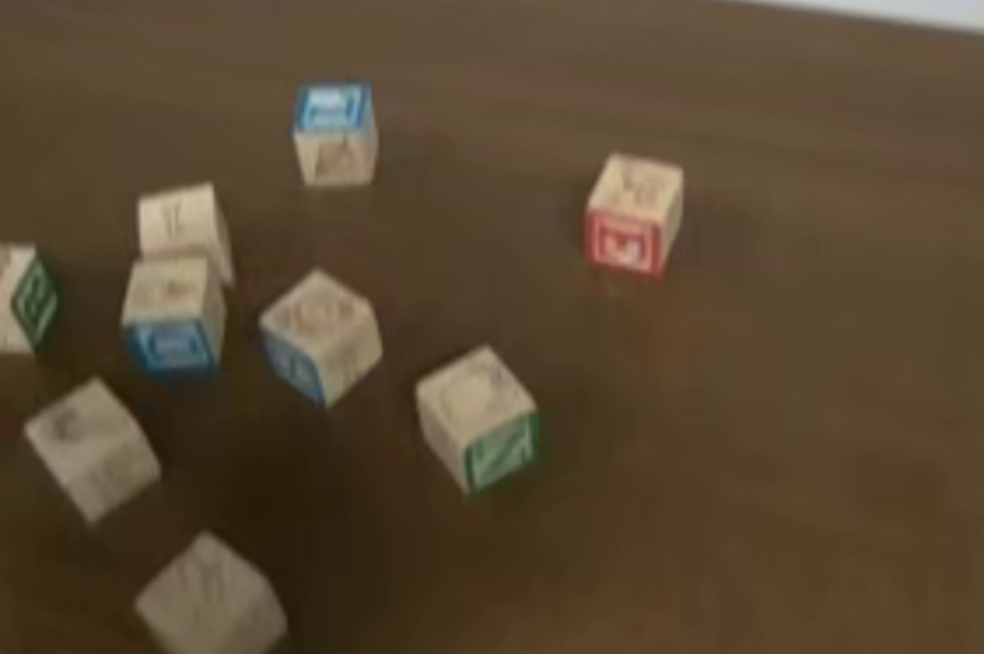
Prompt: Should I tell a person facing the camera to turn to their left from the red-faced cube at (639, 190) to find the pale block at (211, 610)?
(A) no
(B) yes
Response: A

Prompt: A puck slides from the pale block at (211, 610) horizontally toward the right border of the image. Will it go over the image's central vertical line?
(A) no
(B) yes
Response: B

